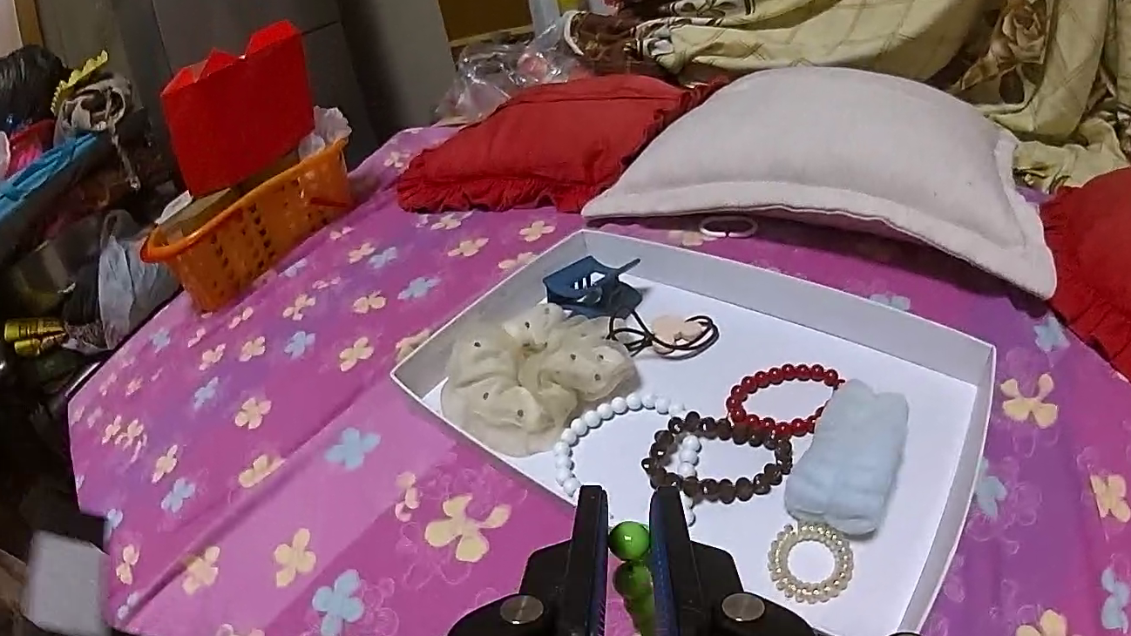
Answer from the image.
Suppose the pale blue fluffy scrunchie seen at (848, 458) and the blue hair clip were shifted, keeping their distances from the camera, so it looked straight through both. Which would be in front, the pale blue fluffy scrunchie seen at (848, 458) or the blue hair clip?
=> the pale blue fluffy scrunchie
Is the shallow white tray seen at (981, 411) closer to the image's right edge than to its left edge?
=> yes
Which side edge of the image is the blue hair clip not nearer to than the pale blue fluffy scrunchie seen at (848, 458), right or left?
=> right
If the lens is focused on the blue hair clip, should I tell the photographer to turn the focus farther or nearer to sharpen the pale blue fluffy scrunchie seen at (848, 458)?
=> nearer
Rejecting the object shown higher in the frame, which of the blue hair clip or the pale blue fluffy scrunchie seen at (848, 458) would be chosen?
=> the pale blue fluffy scrunchie
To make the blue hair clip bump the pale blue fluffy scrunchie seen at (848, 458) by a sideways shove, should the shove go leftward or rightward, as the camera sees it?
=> rightward
